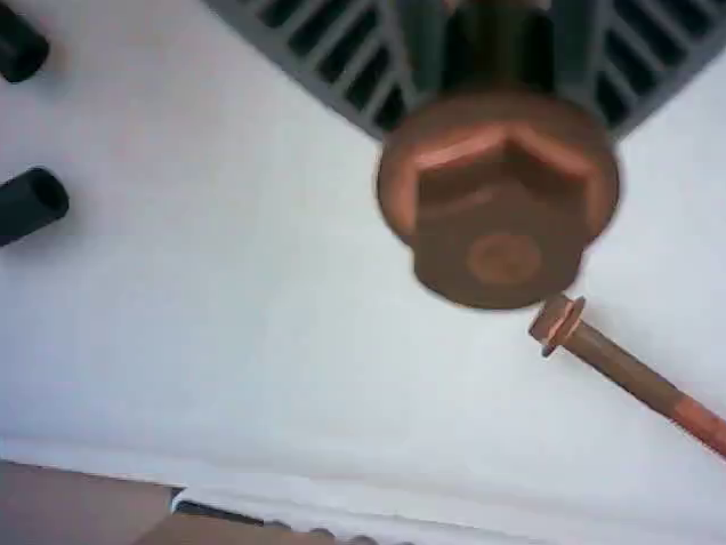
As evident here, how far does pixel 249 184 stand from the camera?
10.03 inches

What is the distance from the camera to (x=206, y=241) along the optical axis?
25.4 cm

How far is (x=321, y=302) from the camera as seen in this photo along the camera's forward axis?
254 mm

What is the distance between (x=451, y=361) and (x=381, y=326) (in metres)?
0.038

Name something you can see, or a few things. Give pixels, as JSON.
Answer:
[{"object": "copper bolt", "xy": [499, 205]}]

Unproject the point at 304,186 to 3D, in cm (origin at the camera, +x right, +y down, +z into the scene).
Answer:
(-2.9, -4.2, 25.5)

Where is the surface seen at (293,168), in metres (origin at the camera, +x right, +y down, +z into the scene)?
(-0.034, -0.051, 0.255)

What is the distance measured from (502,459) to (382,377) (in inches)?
2.72

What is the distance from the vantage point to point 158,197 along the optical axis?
0.254 m

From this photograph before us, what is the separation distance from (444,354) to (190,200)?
14.6cm

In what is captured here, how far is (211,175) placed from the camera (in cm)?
25.4

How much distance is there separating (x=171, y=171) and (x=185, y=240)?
0.113 feet

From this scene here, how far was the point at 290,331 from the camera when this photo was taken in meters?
0.254

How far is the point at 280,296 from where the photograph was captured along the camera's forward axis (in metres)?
0.254

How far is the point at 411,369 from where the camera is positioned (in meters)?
0.254
